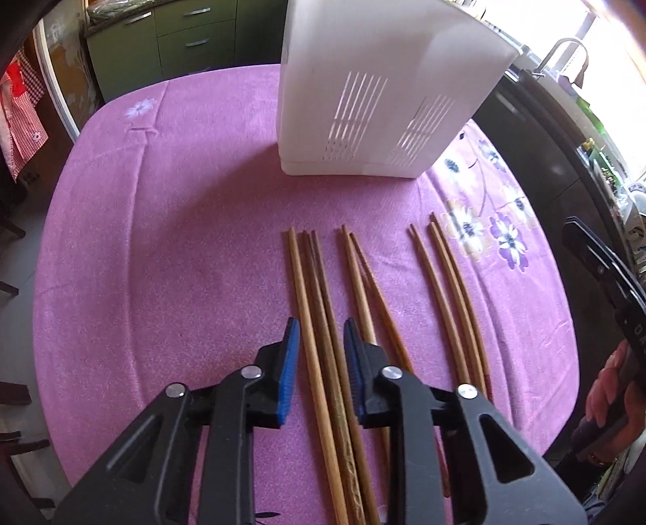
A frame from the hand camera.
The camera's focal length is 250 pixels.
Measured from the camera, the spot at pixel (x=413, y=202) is 7.9 inches away.
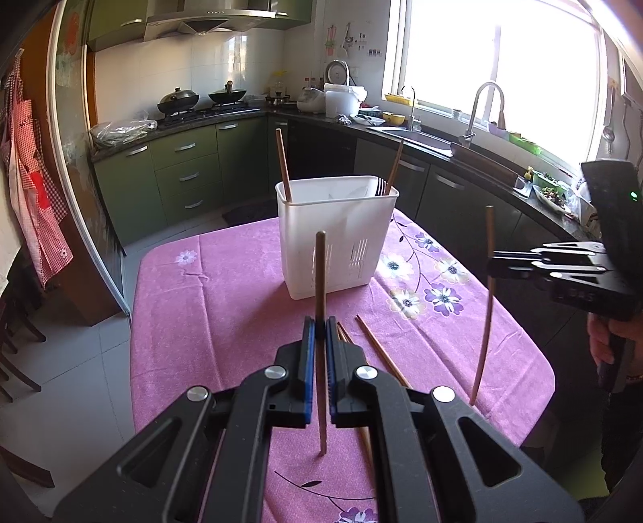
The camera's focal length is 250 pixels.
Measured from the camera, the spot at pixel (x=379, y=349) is 11.8 inches away.
